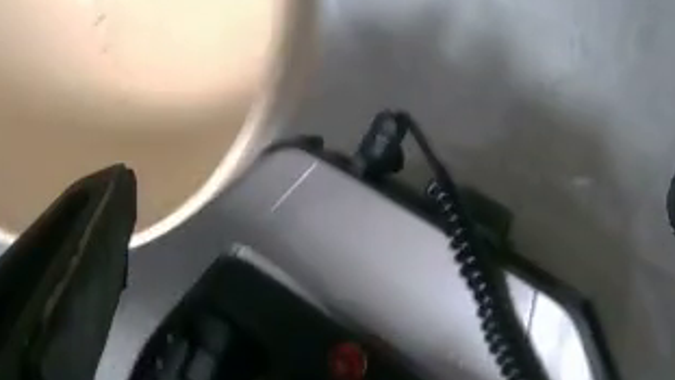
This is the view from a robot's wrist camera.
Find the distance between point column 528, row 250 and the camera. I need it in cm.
69.9 cm
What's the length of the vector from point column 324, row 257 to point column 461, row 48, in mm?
293 mm
